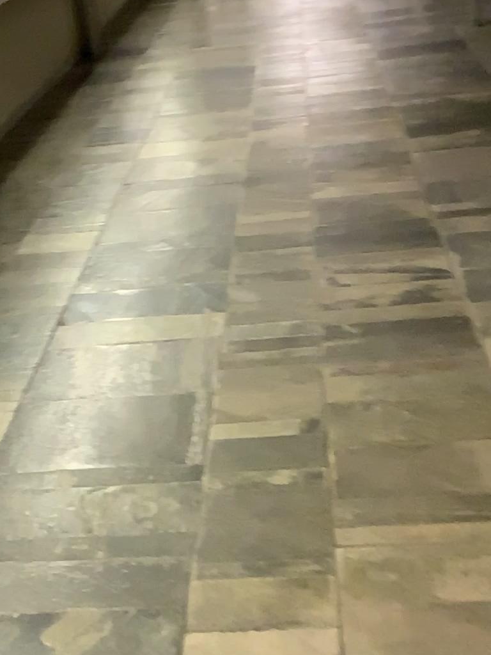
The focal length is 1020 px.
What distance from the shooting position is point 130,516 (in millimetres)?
2357

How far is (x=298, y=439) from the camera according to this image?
259 centimetres

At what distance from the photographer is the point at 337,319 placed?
126 inches

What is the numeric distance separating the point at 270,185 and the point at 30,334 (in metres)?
1.54

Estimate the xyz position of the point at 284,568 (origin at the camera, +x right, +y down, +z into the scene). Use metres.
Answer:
(0.08, 0.51, 2.14)

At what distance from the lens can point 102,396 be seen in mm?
2899

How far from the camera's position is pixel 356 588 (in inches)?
81.1

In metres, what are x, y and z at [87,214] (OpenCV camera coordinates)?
(-0.69, -0.50, 4.40)

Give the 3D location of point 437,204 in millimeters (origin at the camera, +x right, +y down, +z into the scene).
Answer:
(752, -482, 4050)

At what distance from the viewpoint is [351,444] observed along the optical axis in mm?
2550

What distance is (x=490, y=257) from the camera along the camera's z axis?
3.52 m

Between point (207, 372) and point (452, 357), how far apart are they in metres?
0.69

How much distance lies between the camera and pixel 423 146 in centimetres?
475

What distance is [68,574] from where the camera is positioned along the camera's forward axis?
2.18 meters
